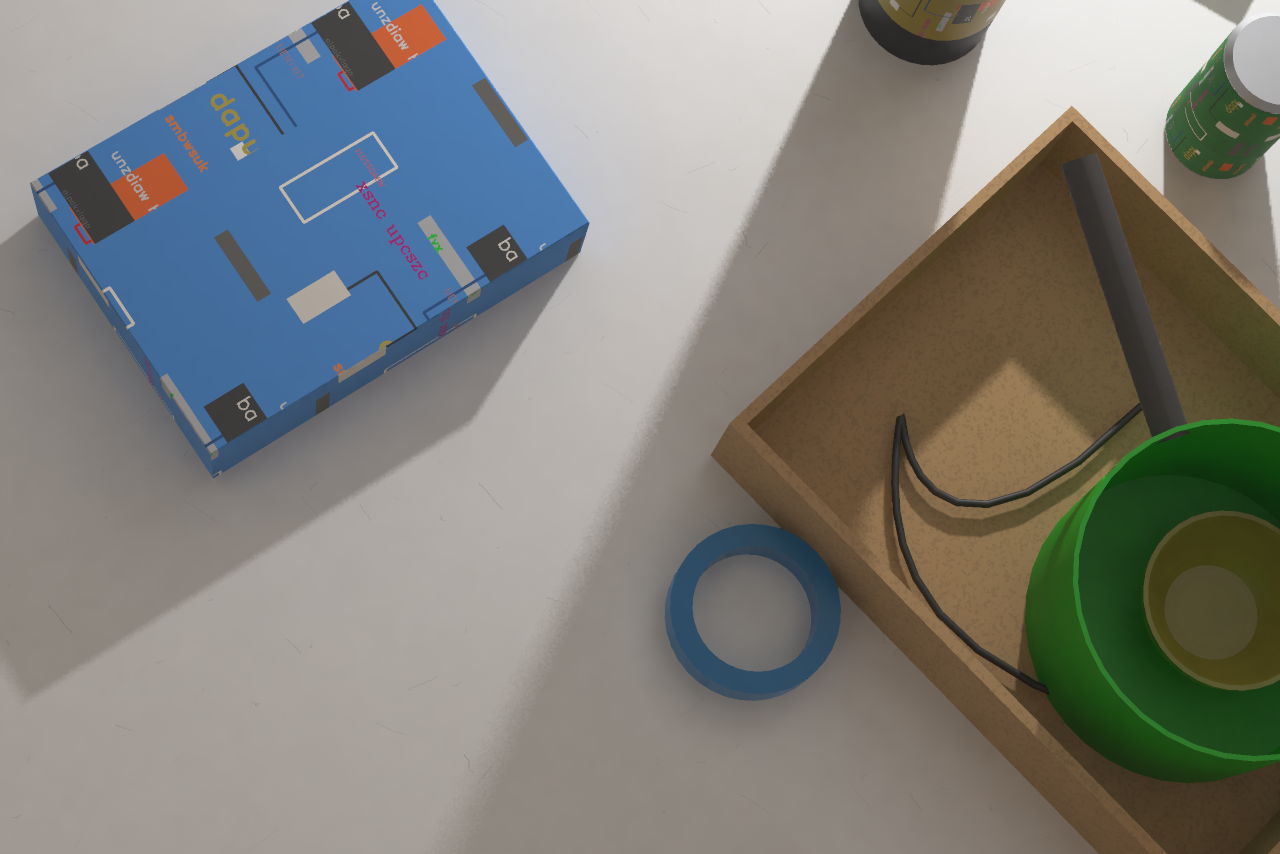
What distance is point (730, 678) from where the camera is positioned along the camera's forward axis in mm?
1584

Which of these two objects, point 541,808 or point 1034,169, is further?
point 1034,169

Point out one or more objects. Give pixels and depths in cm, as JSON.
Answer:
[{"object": "can", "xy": [1230, 103], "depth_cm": 163.5}, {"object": "box", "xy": [309, 221], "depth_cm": 159.0}]

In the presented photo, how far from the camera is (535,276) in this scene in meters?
1.649

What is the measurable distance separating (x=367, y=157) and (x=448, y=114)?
56 millimetres

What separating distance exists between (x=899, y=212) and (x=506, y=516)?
320mm

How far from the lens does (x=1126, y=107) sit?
1.739 meters

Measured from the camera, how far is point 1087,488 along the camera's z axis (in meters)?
1.665

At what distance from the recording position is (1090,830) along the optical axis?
1.590 metres

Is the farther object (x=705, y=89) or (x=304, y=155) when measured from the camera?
(x=705, y=89)

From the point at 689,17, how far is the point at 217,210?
0.338m

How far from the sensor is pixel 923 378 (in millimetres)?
1670

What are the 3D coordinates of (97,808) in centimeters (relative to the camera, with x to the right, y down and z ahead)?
(-31.1, 21.9, 154.2)

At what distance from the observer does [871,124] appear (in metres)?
1.714

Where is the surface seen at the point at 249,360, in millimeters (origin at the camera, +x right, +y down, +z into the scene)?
(-227, -39, 1563)

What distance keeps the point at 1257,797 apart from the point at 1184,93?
44.3cm

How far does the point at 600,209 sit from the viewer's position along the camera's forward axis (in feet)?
5.498
